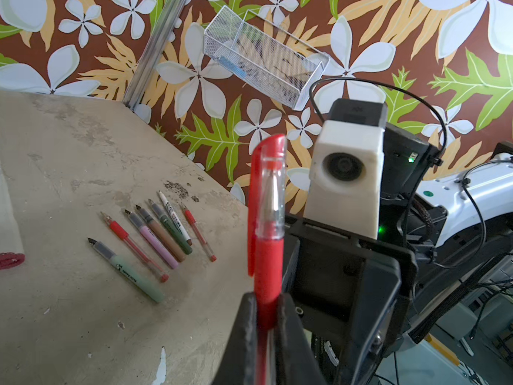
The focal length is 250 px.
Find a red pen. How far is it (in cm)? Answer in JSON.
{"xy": [115, 227], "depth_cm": 35.8}
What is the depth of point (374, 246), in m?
0.160
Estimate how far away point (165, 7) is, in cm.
69.8
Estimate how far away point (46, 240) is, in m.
0.294
